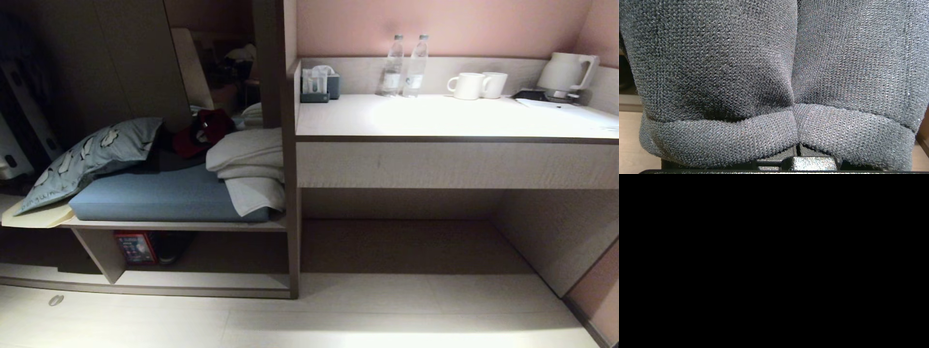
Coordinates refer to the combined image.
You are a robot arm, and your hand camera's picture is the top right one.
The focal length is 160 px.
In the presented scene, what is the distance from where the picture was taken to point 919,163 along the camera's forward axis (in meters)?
0.761

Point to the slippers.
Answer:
(774, 73)
